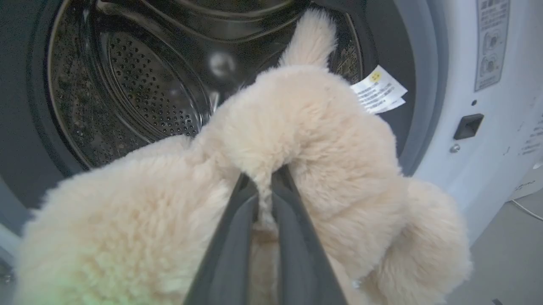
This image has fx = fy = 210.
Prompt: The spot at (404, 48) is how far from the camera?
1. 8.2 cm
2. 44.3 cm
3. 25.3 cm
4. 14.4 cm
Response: 4

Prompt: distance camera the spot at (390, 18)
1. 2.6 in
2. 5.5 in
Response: 2

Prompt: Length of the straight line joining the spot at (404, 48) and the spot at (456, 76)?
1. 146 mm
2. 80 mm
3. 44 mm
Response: 3

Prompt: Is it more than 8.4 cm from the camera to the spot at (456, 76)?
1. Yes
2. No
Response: 1

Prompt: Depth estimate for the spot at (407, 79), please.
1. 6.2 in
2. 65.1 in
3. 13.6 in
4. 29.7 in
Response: 1

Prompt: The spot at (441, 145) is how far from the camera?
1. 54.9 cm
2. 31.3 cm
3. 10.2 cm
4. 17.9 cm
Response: 4

